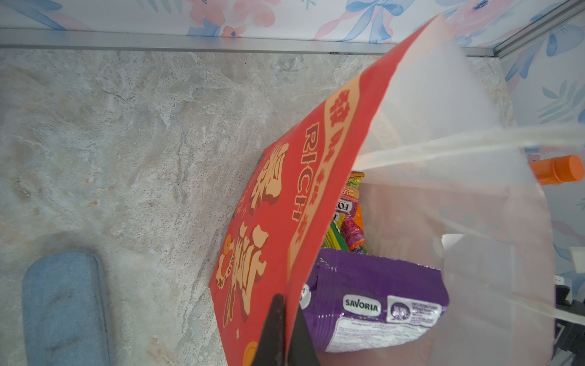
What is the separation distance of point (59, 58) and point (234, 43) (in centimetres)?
23.7

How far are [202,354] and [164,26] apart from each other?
0.45 metres

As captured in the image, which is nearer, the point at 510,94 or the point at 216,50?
the point at 216,50

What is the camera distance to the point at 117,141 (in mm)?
279

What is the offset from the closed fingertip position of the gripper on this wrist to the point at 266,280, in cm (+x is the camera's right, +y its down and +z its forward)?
(-1.0, -0.8, 0.7)

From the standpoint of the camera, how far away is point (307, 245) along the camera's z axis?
7.6 cm

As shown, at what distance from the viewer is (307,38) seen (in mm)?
408

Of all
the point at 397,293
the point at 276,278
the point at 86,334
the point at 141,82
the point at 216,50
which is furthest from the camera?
the point at 216,50

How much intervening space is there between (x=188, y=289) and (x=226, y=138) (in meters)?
0.21

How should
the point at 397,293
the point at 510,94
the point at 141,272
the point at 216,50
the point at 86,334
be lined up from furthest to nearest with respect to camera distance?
the point at 510,94
the point at 216,50
the point at 141,272
the point at 86,334
the point at 397,293

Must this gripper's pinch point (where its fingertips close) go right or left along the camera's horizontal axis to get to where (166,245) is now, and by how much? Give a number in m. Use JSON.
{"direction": "left", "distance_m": 0.165}

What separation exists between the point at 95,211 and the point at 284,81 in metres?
0.33

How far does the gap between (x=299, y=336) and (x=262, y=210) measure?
76 millimetres

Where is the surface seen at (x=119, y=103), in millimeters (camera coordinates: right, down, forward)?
(-235, -109, 286)

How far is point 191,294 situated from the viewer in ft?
0.93

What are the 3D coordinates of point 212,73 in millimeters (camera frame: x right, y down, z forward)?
(-122, -171, 329)

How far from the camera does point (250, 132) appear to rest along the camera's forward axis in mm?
336

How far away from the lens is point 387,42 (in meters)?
0.47

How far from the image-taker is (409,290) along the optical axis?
0.13 metres

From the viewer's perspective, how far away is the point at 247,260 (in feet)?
0.43

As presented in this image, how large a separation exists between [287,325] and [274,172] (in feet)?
0.28

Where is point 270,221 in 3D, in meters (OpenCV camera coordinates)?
(-0.010, 0.018, 0.119)

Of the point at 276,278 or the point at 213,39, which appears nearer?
the point at 276,278

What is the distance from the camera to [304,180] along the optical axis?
0.316ft

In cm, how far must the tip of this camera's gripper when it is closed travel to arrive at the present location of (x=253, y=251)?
4.2

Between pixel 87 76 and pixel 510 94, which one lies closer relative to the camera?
pixel 87 76

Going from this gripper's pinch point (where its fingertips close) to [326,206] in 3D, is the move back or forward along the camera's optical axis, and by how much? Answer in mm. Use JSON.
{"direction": "back", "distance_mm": 21}
